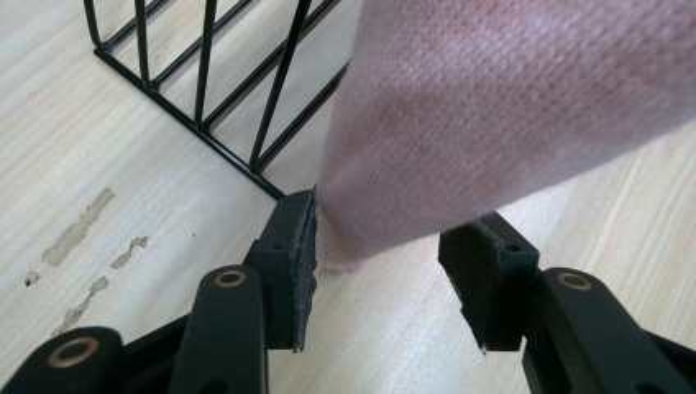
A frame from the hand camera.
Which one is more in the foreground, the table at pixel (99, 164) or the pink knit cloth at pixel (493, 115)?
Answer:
pink knit cloth
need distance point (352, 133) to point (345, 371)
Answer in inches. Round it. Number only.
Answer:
5
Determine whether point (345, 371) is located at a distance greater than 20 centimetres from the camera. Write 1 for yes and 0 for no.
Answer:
0
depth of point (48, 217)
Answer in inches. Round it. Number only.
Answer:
6
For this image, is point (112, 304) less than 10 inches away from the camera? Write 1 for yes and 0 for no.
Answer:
1
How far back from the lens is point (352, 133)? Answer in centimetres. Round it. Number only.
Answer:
8
